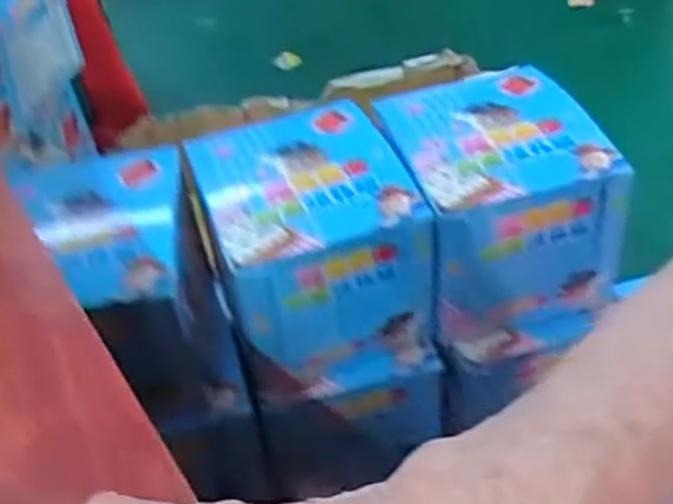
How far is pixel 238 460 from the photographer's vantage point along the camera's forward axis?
68.8 cm

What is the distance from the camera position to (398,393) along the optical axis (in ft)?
2.147

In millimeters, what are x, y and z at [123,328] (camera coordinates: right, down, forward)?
(-141, 51, 549)

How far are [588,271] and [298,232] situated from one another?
9.18 inches

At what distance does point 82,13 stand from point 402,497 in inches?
52.74

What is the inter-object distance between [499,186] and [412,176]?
0.061 metres

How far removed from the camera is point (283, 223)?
57.1 centimetres

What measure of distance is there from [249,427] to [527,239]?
0.850 feet

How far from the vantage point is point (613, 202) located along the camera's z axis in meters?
0.606

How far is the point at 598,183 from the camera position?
1.934 ft

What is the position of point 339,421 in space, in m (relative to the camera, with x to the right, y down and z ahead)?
(0.002, 0.135, 0.664)

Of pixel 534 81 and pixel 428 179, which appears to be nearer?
pixel 428 179

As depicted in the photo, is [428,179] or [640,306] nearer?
[640,306]

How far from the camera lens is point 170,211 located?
0.609 m

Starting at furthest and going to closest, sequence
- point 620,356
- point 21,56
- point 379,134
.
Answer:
point 21,56 → point 379,134 → point 620,356

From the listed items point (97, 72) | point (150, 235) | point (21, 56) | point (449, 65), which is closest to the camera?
point (150, 235)

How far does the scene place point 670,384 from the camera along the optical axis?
0.817 feet

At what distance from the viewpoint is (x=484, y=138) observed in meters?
0.625

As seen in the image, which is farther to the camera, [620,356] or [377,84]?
[377,84]

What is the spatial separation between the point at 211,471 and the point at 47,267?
1.325 ft

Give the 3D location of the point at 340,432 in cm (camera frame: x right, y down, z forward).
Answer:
(0.4, 14.7, 67.7)

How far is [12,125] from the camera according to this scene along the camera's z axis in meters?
0.837

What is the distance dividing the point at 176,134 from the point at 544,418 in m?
0.938
